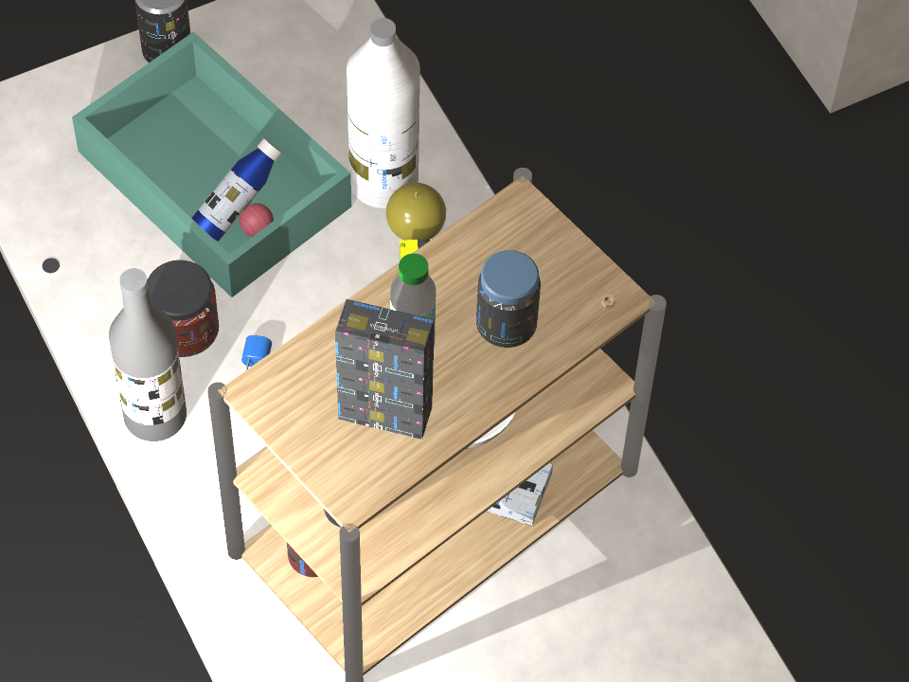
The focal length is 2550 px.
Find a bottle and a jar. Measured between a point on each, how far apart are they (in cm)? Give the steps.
Bottle: at (383, 116), depth ≈ 306.6 cm
Jar: at (187, 303), depth ≈ 304.0 cm
Gap in the image plane ≈ 32.4 cm
Depth gap = 306.6 − 304.0 = 2.6 cm
Distance = √(gap in the image plane² + depth gap²) = √(32.4² + 2.6²) = 32.5 cm
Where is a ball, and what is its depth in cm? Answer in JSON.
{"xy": [255, 219], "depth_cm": 317.1}
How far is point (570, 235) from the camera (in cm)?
276.8
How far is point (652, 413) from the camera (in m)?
3.789
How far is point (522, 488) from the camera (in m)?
2.995
